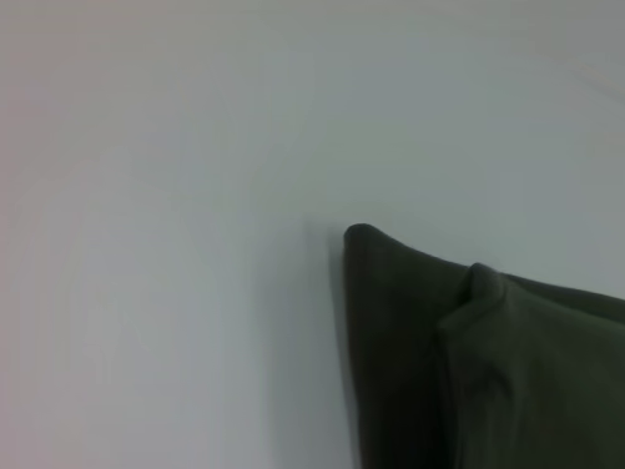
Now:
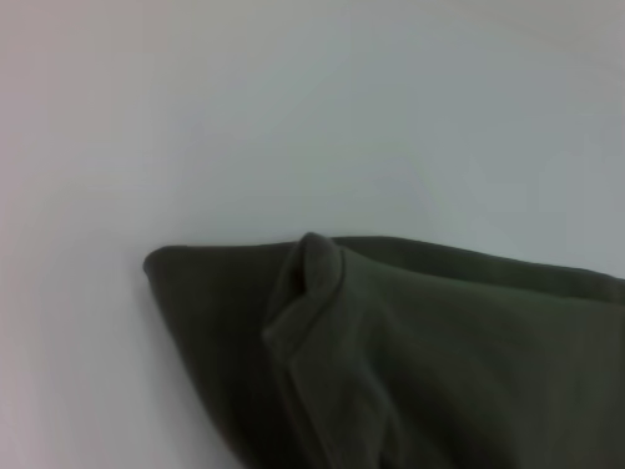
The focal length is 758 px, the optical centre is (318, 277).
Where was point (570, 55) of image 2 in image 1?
out of view
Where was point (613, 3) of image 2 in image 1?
out of view
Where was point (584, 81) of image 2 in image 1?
out of view
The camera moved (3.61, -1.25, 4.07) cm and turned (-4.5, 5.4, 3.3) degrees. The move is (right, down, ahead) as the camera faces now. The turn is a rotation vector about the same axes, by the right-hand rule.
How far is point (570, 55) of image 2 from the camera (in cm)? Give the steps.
In image 1: out of view, so can't triangulate
Estimated depth ≈ 43.5 cm
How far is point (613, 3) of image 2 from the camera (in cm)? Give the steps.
In image 1: out of view, so can't triangulate
Estimated depth ≈ 50.4 cm
